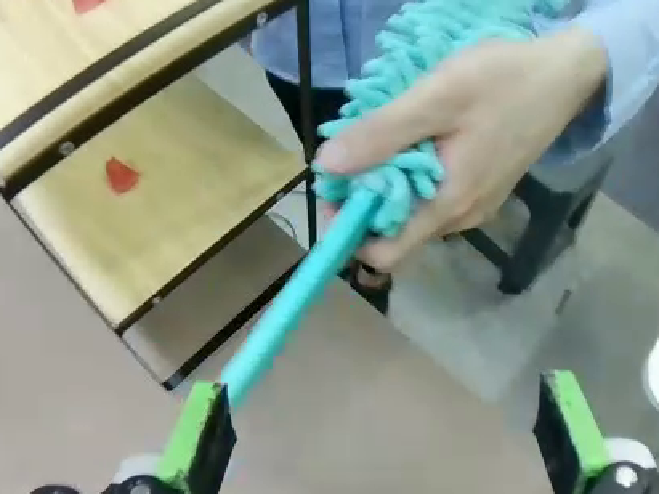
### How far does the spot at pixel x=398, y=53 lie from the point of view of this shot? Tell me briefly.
Around 274 millimeters.

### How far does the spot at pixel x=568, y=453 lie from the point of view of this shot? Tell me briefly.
Around 109 millimeters.

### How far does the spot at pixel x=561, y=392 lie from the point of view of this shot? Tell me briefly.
Around 123 millimeters.

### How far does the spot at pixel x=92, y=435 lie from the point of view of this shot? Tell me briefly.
Around 513 millimeters.

